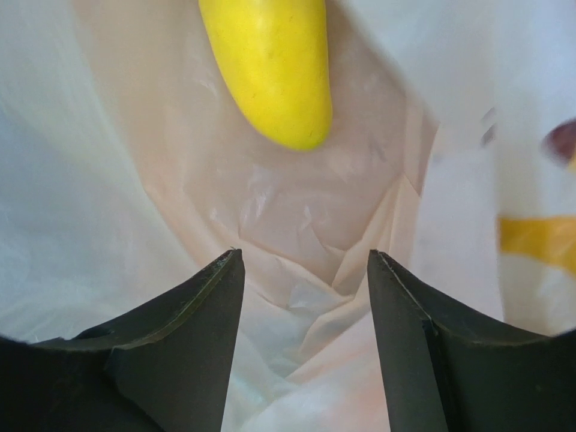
From where this photo was taken, how far away is the spot at pixel x=26, y=160?
=> 26.3 cm
Need depth of the spot at pixel x=273, y=207 from the camera.
=> 27.4 cm
I'd like the distance from the camera to the spot at pixel x=339, y=155.
=> 25.7 cm
Estimate depth: the spot at pixel x=15, y=266.
=> 29.6 cm
If you measured from the camera, would the spot at pixel x=298, y=41 or the spot at pixel x=353, y=161 be closer?
=> the spot at pixel x=298, y=41
